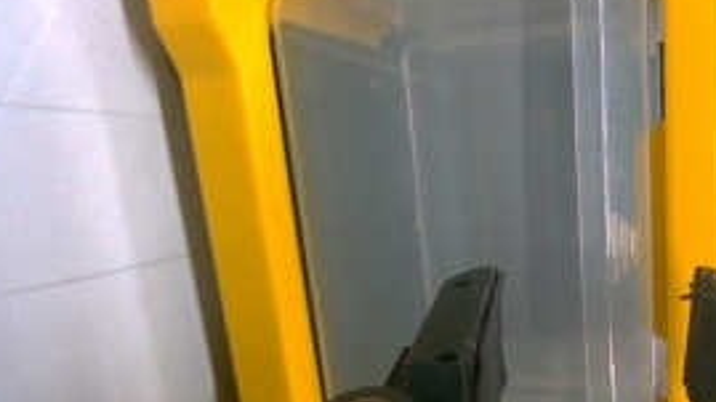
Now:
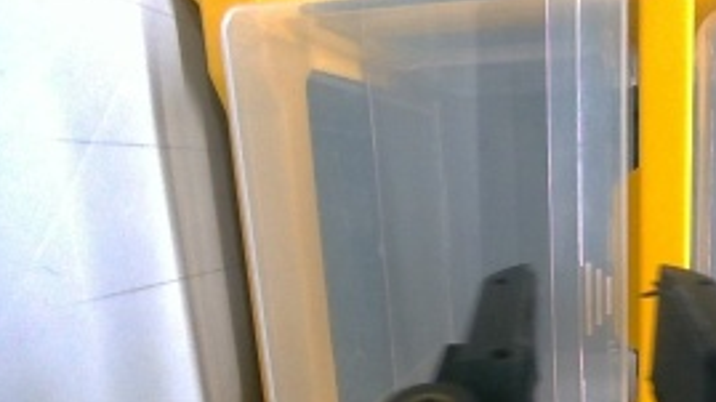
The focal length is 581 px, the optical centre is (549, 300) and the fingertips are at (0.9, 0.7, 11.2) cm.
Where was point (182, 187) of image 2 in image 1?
[129, 160]
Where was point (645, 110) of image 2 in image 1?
[671, 66]
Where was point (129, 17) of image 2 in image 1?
out of view
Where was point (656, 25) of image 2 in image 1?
out of view
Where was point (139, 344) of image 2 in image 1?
[81, 343]
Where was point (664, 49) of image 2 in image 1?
out of view
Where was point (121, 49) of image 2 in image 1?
out of view
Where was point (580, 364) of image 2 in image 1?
[610, 363]
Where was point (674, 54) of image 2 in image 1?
out of view
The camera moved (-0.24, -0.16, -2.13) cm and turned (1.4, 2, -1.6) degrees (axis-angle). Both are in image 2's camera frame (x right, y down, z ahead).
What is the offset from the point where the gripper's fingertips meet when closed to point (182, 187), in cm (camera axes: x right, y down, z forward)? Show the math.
In image 1: (129, 160)
Lens distortion: small
Without the rotation = (129, 160) rotated by (-1.4, -2, 1.6) degrees = (104, 159)
Parallax in x = 104 − 182 = -78 px
Pixels from centre = 104 − 549 = -445 px
Depth = (focal length × move right − pixels from centre × move ahead) ÷ parallax = (581 × (-0.24) − (-445) × (-2.13)) ÷ (-78) = (-139.44 − 947.85) ÷ (-78) = -1087.29 ÷ (-78) = 13.9 cm
Right of the camera ≈ -8.9 cm
Down from the camera ≈ -2.7 cm
From the fingertips = (right, down, depth) − fingertips = (-8.9, -2.7, 13.9) − (0.9, 0.7, 11.2) = (-9.8, -3.4, 2.7) cm
Between the fingers? no
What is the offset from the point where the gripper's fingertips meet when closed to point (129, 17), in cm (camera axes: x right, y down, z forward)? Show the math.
In image 1: out of view, so can't triangulate
Depth ≈ 12.6 cm
Right of the camera = (x − centre x) × depth ÷ focal length = (129 − 549) × 12.6 ÷ 581 = -9.1 cm
Down from the camera = (y − centre y) × depth ÷ focal length = (17 − 300) × 12.6 ÷ 581 = -6.1 cm
From the fingertips = (right, down, depth) − fingertips = (-9.1, -6.1, 12.6) − (0.9, 0.7, 11.2) = (-10.0, -6.8, 1.4) cm
Between the fingers? no
